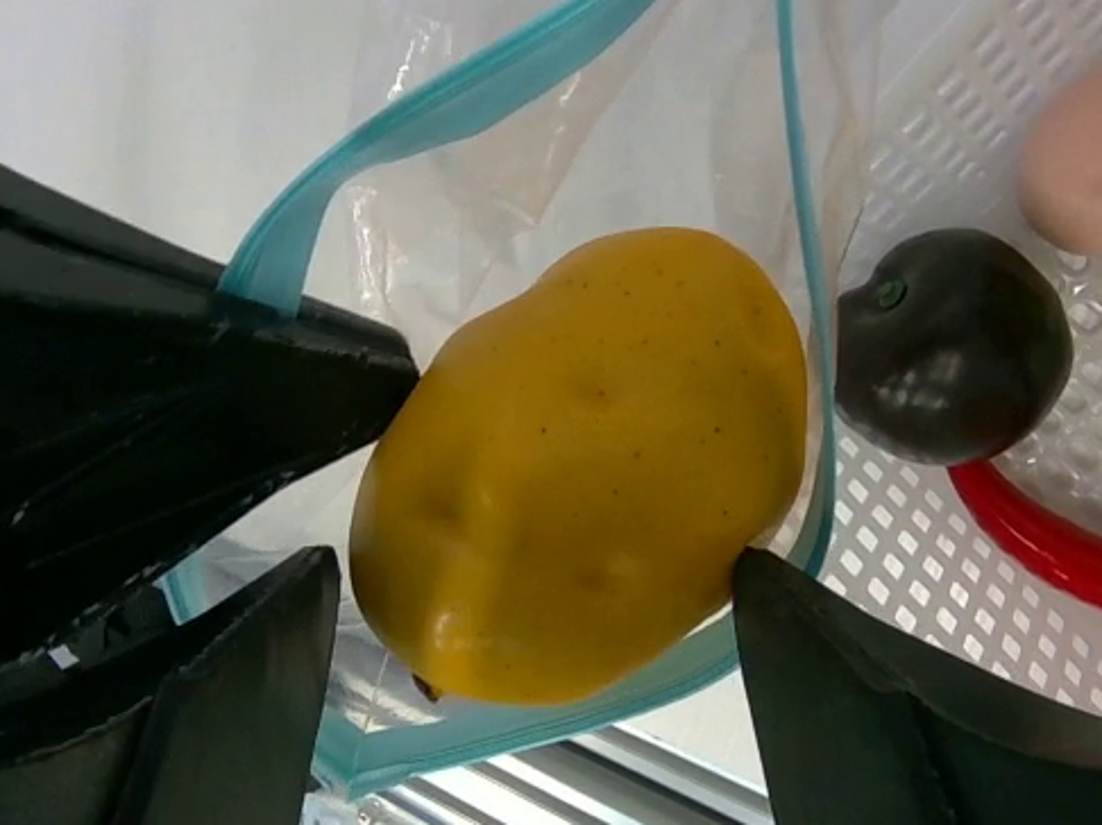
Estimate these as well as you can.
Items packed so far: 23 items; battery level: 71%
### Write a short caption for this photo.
Gripper bagging a mango-like fruit

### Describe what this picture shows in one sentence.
Black gripper fingers surround a yellow-orange fruit at the opening of a clear plastic bag with teal edges, beside a white perforated basket holding a dark round fruit and other items.

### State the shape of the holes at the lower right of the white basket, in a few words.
Small diamonds

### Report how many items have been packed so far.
So far, 23 items have been packed.

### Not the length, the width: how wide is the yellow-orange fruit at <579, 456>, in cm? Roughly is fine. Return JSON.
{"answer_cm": 8}

